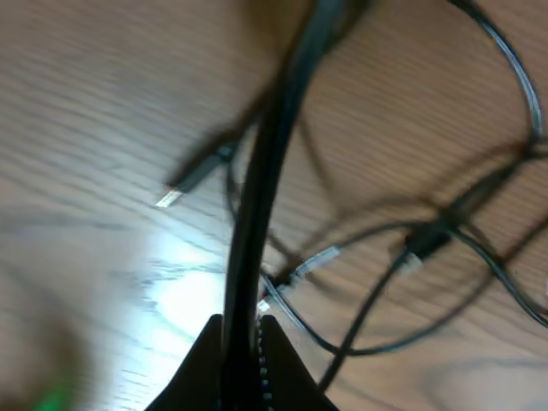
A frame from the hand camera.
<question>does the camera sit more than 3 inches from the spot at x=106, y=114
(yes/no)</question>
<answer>yes</answer>
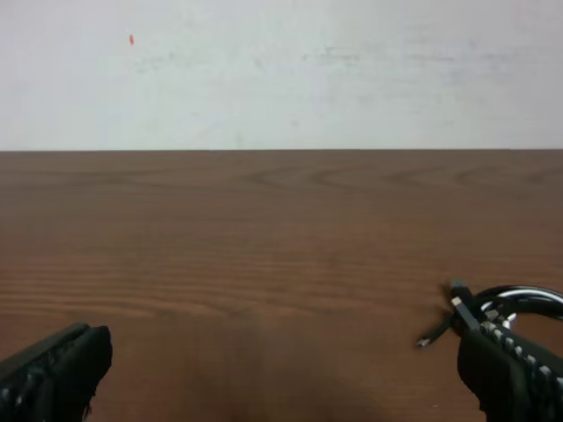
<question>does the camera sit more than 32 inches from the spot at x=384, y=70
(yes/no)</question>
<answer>no</answer>
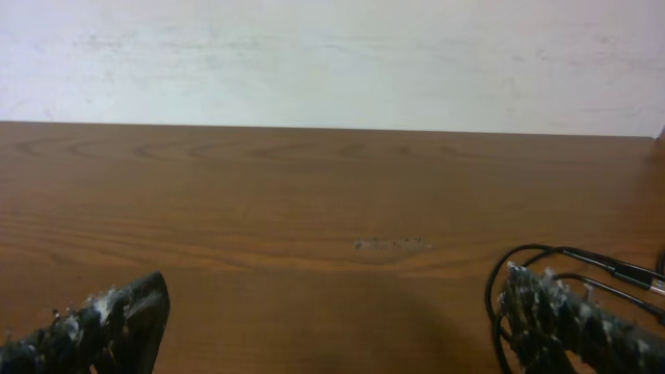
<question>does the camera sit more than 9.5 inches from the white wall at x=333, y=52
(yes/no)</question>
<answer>yes</answer>
